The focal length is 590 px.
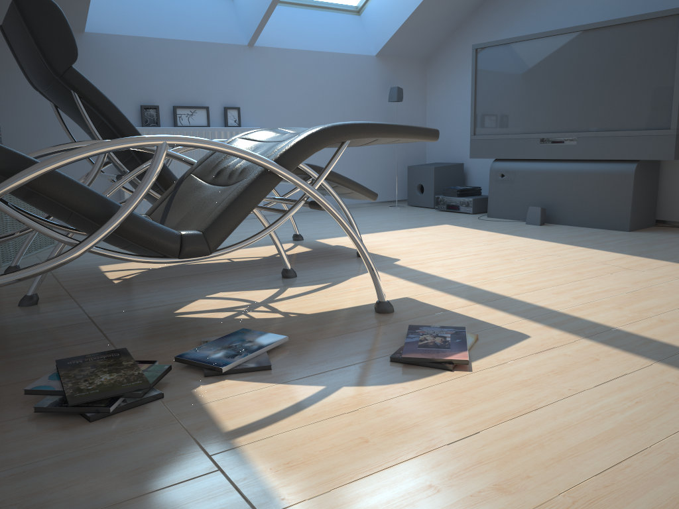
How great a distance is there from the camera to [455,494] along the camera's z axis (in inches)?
42.3

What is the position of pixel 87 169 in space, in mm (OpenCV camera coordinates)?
(-1950, -660, 4557)

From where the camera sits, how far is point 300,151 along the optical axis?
6.54 feet

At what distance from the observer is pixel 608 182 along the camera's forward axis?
13.7 ft

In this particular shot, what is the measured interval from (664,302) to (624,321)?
0.35m

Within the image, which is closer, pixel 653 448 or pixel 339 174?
pixel 653 448

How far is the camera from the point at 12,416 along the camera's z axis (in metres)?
1.42

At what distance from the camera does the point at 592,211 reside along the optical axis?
4.28m

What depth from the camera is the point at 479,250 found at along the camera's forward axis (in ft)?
11.4

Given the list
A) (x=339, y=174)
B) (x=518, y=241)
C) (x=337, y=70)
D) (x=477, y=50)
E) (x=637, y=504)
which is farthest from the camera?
(x=337, y=70)

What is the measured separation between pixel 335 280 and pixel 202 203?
858 mm

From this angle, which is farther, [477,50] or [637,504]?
[477,50]

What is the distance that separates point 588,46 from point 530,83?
51cm

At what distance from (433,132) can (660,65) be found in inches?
94.1

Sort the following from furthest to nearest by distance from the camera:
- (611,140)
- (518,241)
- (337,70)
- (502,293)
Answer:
(337,70) → (611,140) → (518,241) → (502,293)

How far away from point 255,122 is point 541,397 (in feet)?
14.1

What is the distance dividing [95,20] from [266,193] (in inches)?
134

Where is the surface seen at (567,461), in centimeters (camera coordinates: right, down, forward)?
(46, 42, 118)

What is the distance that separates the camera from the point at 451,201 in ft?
17.7

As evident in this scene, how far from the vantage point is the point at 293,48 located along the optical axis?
211 inches

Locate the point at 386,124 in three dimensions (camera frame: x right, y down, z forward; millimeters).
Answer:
(178, -490, 2209)

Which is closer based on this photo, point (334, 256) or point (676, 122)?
point (334, 256)

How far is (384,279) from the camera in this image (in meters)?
2.80
